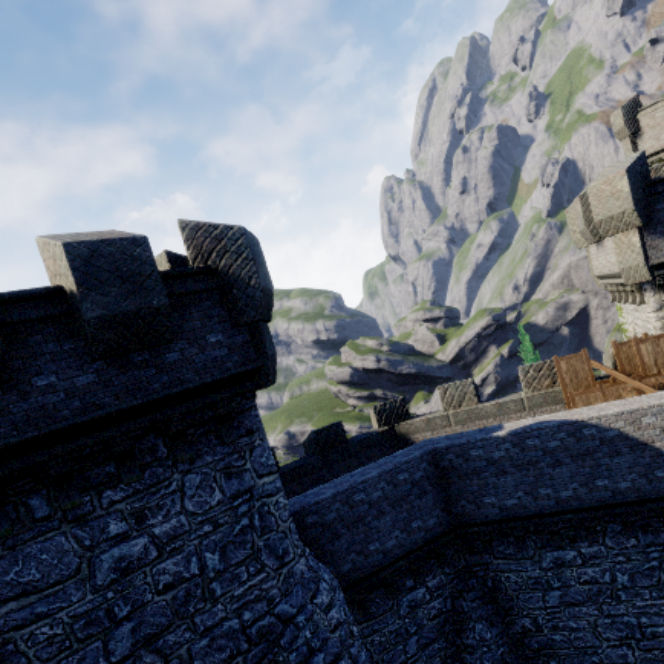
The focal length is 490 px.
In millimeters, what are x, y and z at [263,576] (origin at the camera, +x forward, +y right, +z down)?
(9472, -1402, 5026)

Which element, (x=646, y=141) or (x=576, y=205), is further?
(x=646, y=141)

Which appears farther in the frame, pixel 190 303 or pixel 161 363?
pixel 190 303

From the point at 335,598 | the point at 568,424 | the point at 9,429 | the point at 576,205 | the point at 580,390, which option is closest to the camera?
the point at 9,429

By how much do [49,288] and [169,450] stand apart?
3.36 m

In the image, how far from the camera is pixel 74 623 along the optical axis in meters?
7.26

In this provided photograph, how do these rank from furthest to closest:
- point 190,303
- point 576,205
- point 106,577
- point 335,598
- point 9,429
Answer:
point 576,205
point 335,598
point 190,303
point 106,577
point 9,429

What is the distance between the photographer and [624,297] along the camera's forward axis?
1906 centimetres

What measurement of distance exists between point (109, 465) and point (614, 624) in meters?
15.0

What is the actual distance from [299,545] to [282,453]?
6526 cm

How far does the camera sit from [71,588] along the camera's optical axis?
7347mm

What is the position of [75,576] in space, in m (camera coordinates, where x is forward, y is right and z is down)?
(7.43, -4.12, 3.94)

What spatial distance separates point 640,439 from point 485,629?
24.1 feet

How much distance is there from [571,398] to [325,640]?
11.4 metres

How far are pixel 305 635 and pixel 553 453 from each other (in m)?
8.42

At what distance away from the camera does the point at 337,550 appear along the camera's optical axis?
12.7 metres

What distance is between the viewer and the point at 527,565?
14405 millimetres

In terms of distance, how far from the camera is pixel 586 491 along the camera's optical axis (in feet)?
43.7

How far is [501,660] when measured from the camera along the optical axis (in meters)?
13.9

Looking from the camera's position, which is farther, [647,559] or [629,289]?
[629,289]

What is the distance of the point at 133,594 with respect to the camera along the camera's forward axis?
7888 mm

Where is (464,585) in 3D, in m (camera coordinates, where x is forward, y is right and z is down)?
(14.67, 4.19, 8.09)

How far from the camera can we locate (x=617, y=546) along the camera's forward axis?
1362 centimetres
